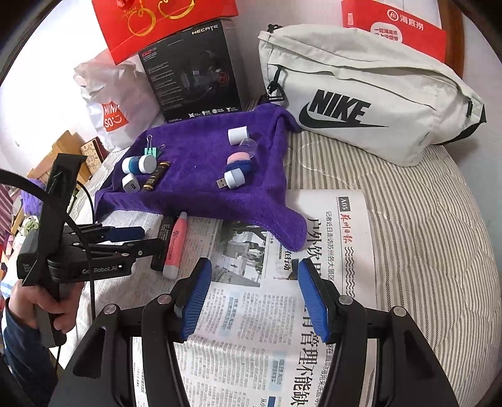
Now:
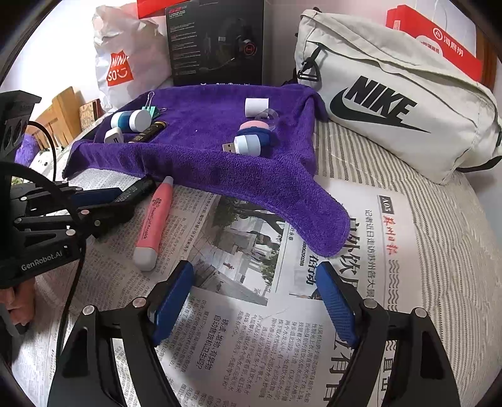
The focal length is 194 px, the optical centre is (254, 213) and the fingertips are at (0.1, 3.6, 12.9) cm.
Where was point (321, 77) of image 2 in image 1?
[286, 96]
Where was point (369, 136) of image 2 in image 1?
[337, 138]
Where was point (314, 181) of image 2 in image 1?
[282, 202]
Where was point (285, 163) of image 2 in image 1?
[257, 196]
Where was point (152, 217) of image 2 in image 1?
[174, 244]
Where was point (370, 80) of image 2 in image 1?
[326, 92]
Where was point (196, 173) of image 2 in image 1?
[202, 207]
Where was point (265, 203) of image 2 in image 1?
[252, 221]
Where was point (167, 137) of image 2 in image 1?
[173, 176]
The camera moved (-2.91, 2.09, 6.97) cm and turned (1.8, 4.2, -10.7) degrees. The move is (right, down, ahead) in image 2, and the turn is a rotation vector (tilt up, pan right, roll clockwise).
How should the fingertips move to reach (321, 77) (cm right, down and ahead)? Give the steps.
In image 1: (286, 96)
Lens distortion: too large to triangulate
Depth ≈ 21.3 cm
Right of the camera ≈ 9.4 cm
Down from the camera ≈ -19.3 cm
From the fingertips = (right, down, depth) − fingertips = (9.4, -19.3, 21.3) − (0.1, 3.6, 12.9) = (9.3, -22.9, 8.4) cm
Between the fingers? no
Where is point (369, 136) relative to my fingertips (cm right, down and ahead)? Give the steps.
In image 1: (337, 138)
Lens distortion: too large to triangulate
Depth ≈ 22.3 cm
Right of the camera ≈ 16.2 cm
Down from the camera ≈ -10.9 cm
From the fingertips = (right, down, depth) − fingertips = (16.2, -10.9, 22.3) − (0.1, 3.6, 12.9) = (16.1, -14.5, 9.4) cm
Between the fingers? no
